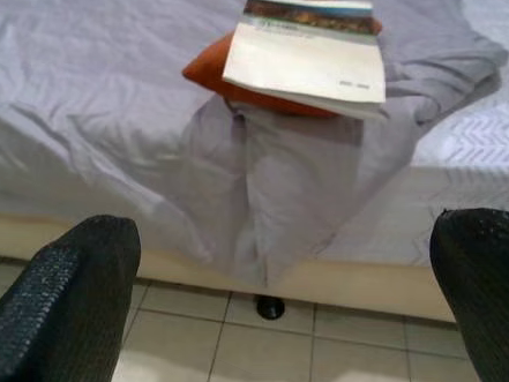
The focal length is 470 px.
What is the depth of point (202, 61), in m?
0.620
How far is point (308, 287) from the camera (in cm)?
84.4
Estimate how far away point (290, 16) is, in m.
0.679
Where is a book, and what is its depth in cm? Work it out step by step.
Location: (308, 53)
Opposite edges: (237, 27), (383, 66)
Size in pixels = √((383 − 237)² + (66 − 27)²) = 151 px
Real size ≈ 19.9 cm
Distance = focal length × real size ÷ size in pixels = 470 × 19.9 ÷ 151 = 61.9 cm
